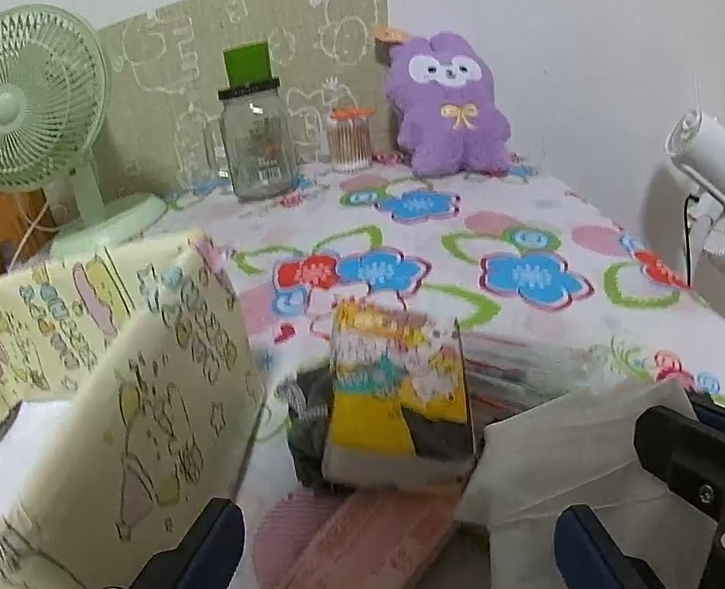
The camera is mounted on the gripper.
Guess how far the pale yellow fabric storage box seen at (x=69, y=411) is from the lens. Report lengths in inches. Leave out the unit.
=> 4.1
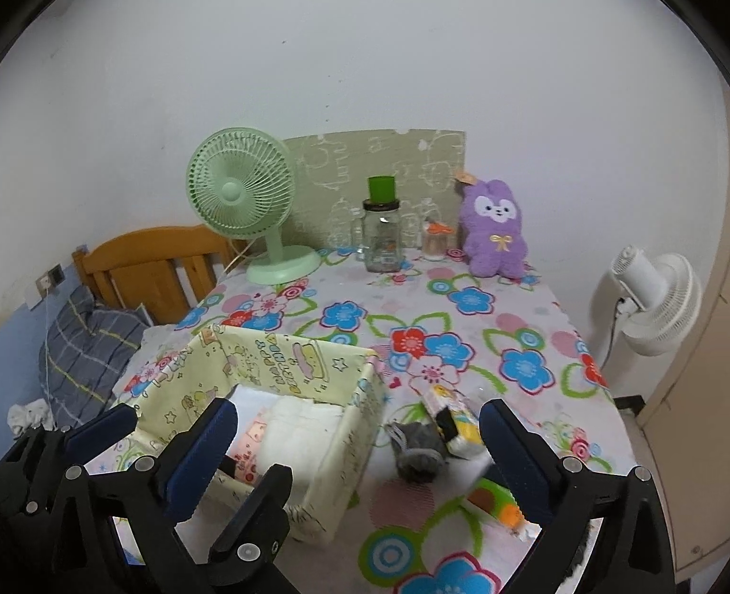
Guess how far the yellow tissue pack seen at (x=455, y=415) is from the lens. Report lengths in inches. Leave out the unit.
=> 9.4
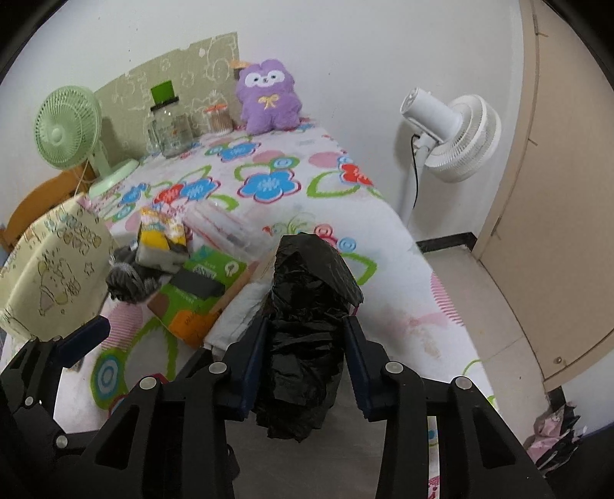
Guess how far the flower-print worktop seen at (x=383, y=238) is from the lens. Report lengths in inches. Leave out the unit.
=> 8.1
